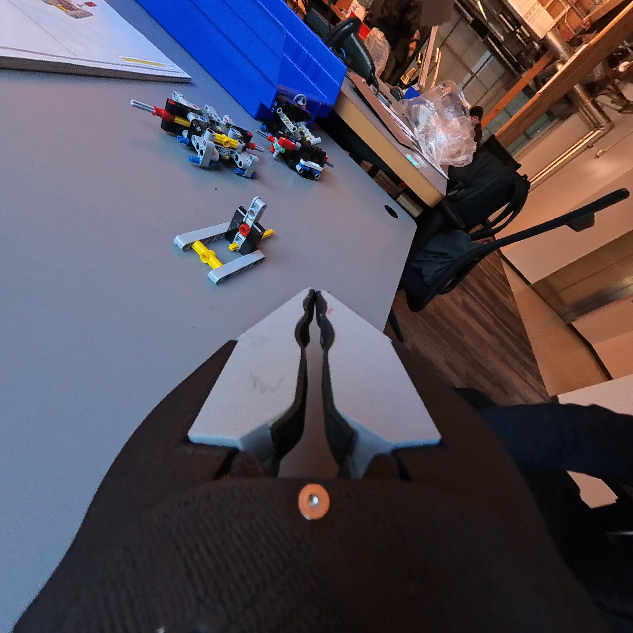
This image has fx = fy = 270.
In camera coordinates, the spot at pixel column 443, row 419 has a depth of 69 mm.
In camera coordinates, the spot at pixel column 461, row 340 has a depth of 2155 mm.
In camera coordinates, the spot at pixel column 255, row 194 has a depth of 271 mm.
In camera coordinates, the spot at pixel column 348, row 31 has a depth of 667 mm.
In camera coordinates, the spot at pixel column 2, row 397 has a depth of 99 mm.
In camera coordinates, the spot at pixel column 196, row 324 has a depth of 159 mm.
